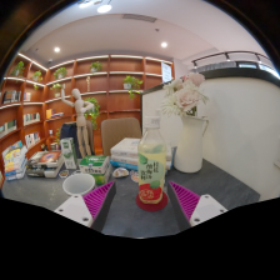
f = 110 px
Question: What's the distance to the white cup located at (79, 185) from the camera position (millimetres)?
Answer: 210 mm

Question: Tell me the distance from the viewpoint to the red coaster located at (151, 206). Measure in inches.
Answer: 9.1 in

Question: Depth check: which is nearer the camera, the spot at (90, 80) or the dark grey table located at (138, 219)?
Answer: The dark grey table located at (138, 219)

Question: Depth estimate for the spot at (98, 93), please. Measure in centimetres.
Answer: 205.3 cm

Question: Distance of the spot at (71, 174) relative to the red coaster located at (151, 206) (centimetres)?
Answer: 32.8 cm

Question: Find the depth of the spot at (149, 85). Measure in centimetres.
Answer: 235.0 cm

